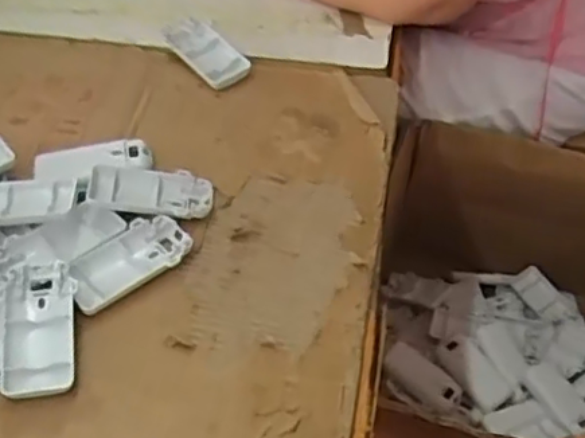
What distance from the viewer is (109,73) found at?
702mm

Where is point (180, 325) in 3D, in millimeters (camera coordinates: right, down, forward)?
(-77, 74, 534)

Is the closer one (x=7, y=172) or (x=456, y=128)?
(x=7, y=172)

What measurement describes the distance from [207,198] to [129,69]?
17.6 centimetres

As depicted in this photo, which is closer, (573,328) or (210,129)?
(210,129)

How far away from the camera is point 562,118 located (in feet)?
2.811

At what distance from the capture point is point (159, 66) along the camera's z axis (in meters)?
0.714

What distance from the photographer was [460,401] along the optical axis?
82.7 centimetres

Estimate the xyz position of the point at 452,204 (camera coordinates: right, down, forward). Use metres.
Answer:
(0.201, -0.018, 0.965)

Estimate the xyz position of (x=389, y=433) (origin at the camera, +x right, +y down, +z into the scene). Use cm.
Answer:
(8.4, 18.7, 67.0)

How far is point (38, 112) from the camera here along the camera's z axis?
26.89 inches

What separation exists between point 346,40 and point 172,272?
306 millimetres

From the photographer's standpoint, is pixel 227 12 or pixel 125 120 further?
pixel 227 12

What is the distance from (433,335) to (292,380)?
39.7 cm

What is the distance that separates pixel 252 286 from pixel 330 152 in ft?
0.498

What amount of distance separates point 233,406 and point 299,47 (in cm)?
36.9

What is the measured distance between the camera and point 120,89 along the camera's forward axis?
68.6 centimetres

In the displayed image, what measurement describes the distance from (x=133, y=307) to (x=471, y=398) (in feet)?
1.450

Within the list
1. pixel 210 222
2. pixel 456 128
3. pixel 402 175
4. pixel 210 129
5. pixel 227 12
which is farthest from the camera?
pixel 402 175

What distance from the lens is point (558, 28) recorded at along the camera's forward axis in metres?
0.789

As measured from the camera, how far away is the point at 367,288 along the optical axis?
564 mm

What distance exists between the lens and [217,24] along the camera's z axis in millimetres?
742

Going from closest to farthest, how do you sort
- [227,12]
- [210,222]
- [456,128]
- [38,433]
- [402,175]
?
[38,433]
[210,222]
[227,12]
[456,128]
[402,175]
